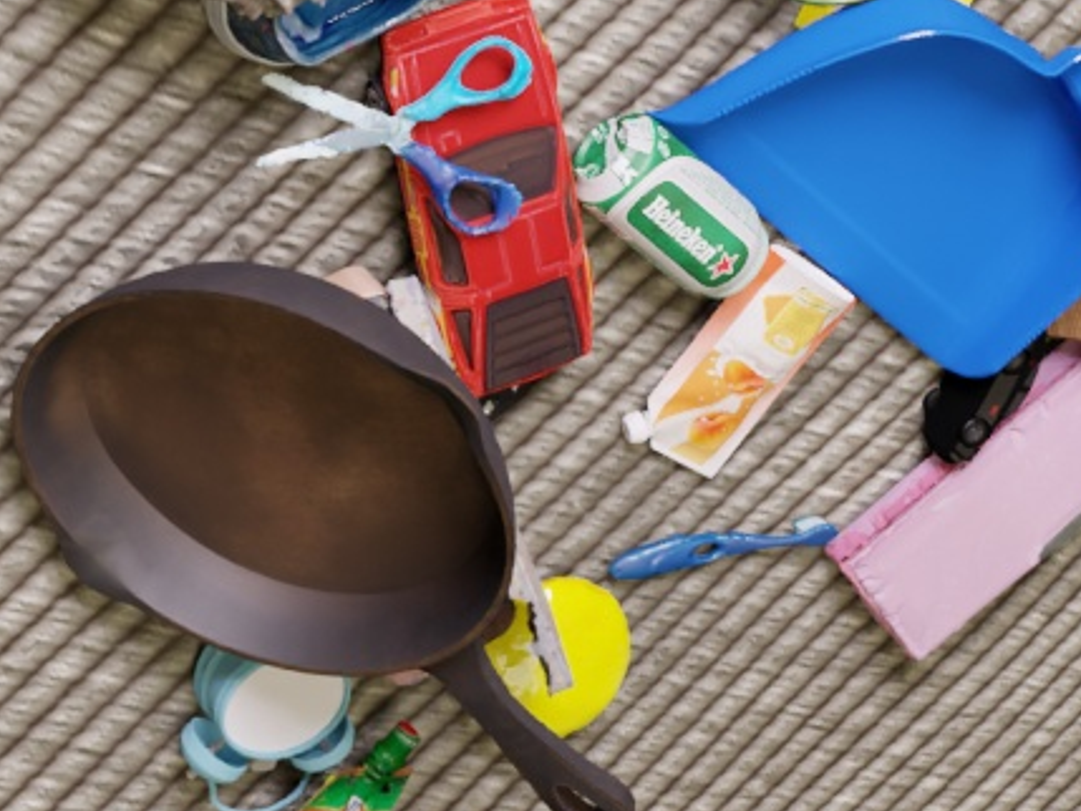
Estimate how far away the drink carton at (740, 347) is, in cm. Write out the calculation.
Edge pixels: (816, 266), (660, 454)
Physical span parallel to the image plane ≈ 12.3 cm
Apparent span = sqrt((816 - 660)^2 + (454 - 266)^2) = 244 px
Focal length ≈ 2310 px
Distance = focal length * physical span / apparent span = 2310 * 12.3 / 244 = 116.4 cm
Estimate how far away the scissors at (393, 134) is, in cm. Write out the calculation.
Edge pixels: (262, 79), (533, 79)
Physical span parallel to the image plane ≈ 11.7 cm
Apparent span = 533 - 262 = 271 px
Distance = focal length * physical span / apparent span = 2310 * 11.7 / 271 = 99.7 cm
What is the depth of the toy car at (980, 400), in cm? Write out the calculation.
Edge pixels: (1049, 336), (940, 459)
Physical span parallel to the image plane ≈ 8.7 cm
Apparent span = sqrt((1049 - 940)^2 + (459 - 336)^2) = 164 px
Distance = focal length * physical span / apparent span = 2310 * 8.7 / 164 = 122.5 cm
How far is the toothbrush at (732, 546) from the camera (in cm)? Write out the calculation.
Edge pixels: (607, 566), (833, 523)
Physical span parallel to the image plane ≈ 12.1 cm
Apparent span = sqrt((833 - 607)^2 + (566 - 523)^2) = 230 px
Distance = focal length * physical span / apparent span = 2310 * 12.1 / 230 = 121.5 cm
